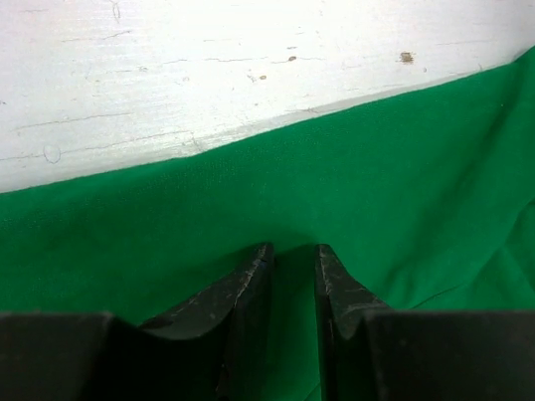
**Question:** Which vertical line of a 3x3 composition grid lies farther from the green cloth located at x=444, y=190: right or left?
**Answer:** Left.

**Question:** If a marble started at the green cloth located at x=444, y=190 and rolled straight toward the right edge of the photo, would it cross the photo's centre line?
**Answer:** No.

